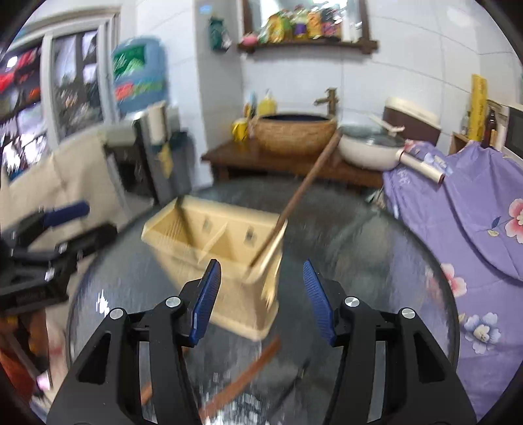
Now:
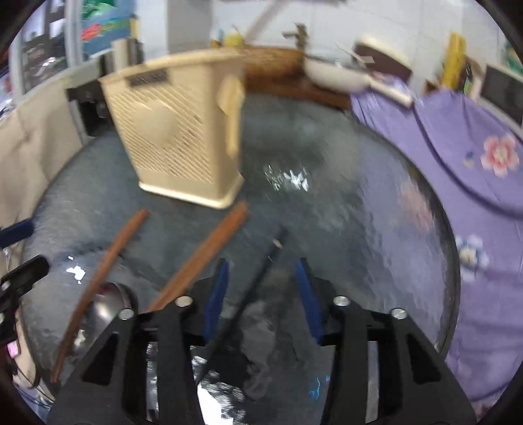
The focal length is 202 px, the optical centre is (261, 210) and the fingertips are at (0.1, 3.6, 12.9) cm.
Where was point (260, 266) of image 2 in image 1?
[286, 388]
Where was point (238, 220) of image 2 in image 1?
[272, 352]
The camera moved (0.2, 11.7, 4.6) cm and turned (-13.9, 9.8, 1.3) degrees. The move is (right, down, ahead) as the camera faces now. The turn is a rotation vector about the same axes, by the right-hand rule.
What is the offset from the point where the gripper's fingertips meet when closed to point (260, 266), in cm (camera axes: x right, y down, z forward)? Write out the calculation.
Same point in image 1: (286, 388)
Lens distortion: too large to triangulate
Depth by eye ~ 17.9 cm
Right of the camera = (x - centre x) * depth / focal length = (260 - 261) * 17.9 / 202 = -0.1 cm
Down from the camera = (y - centre y) * depth / focal length = (266 - 210) * 17.9 / 202 = 5.0 cm
From the fingertips = (right, down, depth) - fingertips = (-0.1, 5.0, 17.9) - (0.1, 3.6, 12.9) = (-0.2, 1.4, 5.0) cm
Between the fingers? no
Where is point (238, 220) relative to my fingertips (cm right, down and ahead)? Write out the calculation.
Same point in image 1: (272, 352)
Lens distortion: too large to triangulate
Depth by eye ~ 20.5 cm
Right of the camera = (x - centre x) * depth / focal length = (238 - 261) * 20.5 / 202 = -2.3 cm
Down from the camera = (y - centre y) * depth / focal length = (220 - 210) * 20.5 / 202 = 1.0 cm
From the fingertips = (right, down, depth) - fingertips = (-2.3, 1.0, 20.5) - (0.1, 3.6, 12.9) = (-2.4, -2.6, 7.6) cm
Between the fingers? no
